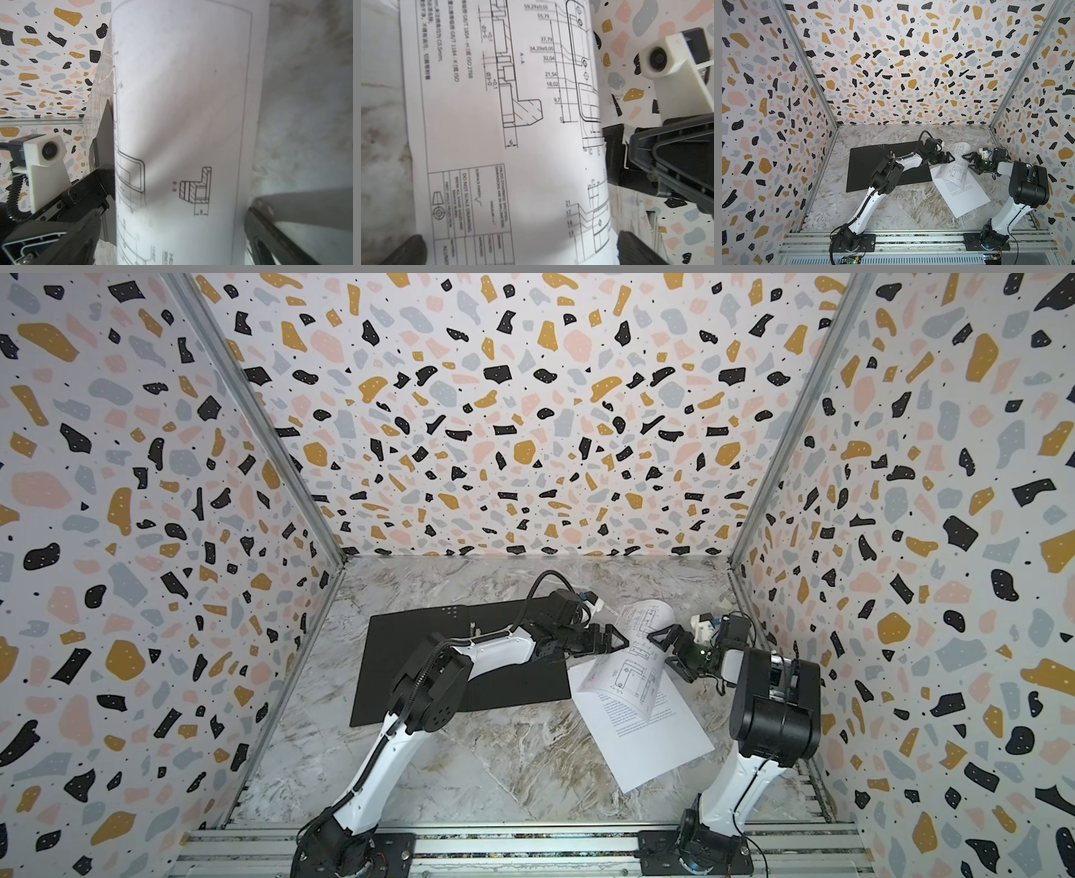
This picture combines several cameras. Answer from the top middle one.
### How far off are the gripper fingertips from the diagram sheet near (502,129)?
55 mm.

